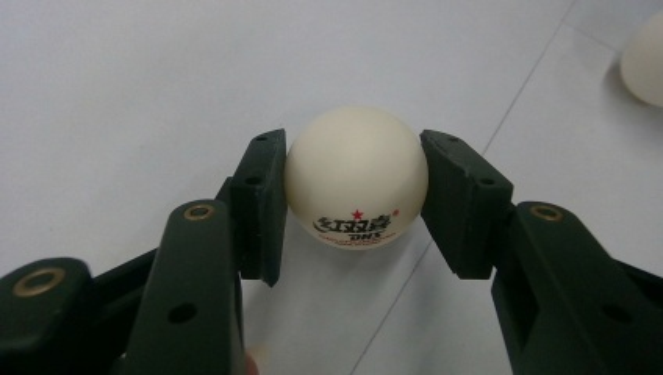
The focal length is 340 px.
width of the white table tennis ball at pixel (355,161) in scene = 4 centimeters.
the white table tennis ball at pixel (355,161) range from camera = 7 centimeters.
